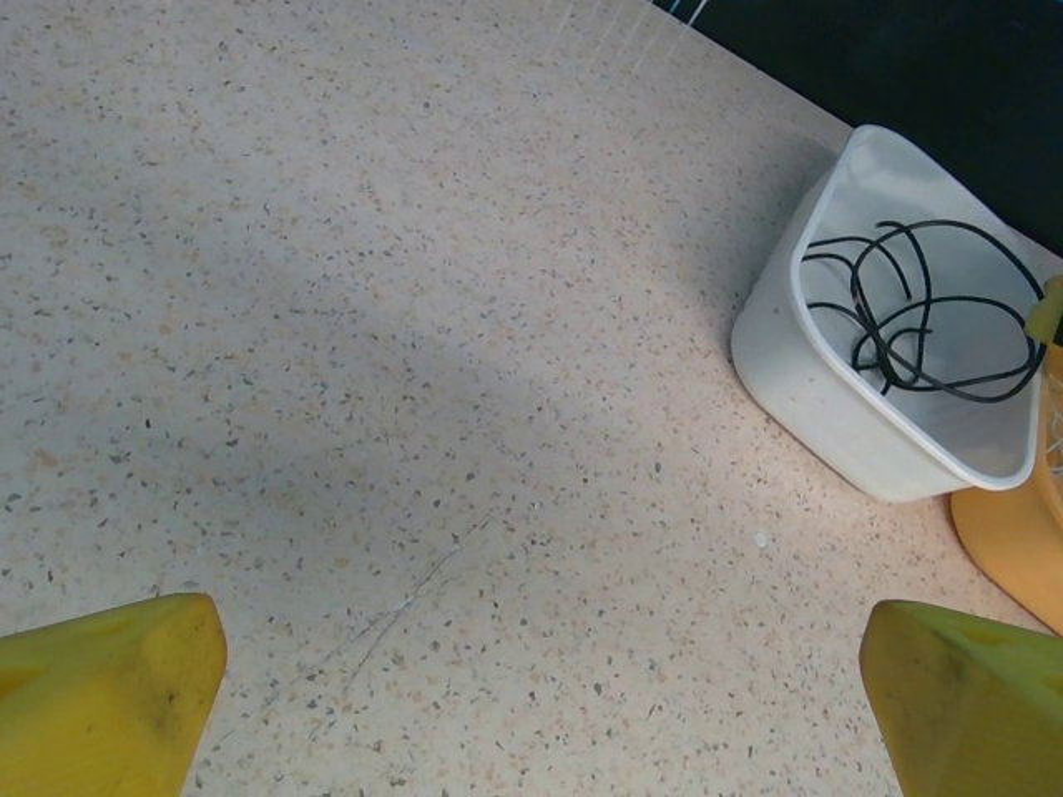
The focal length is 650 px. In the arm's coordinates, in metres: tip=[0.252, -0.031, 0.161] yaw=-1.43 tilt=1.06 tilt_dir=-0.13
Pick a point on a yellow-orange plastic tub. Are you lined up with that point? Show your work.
Yellow-orange plastic tub: pixel (1009, 530)
Spot straight below the gripper: (348, 706)
Offset right in the image ≈ 0.323 m
Offset up in the image ≈ 0.095 m
Image right, in the arm's axes = (cos(yaw), sin(yaw)) = (cos(-1.43), sin(-1.43)) = (0.140, -0.990)
Image up, in the arm's axes = (-sin(yaw), cos(yaw)) = (0.990, 0.140)
Move = offset right × image right + offset up × image up = 0.323 × (0.140, -0.990) + 0.095 × (0.990, 0.140) = (0.139, -0.306) m
Target = tip + move = (0.252, -0.031) + (0.139, -0.306) = (0.391, -0.337) m
Distance to move = √(0.139² + (-0.306)²) = 0.336 m
Lined up (within 0.02 m)? 0.336 ≥ 0.02, so no
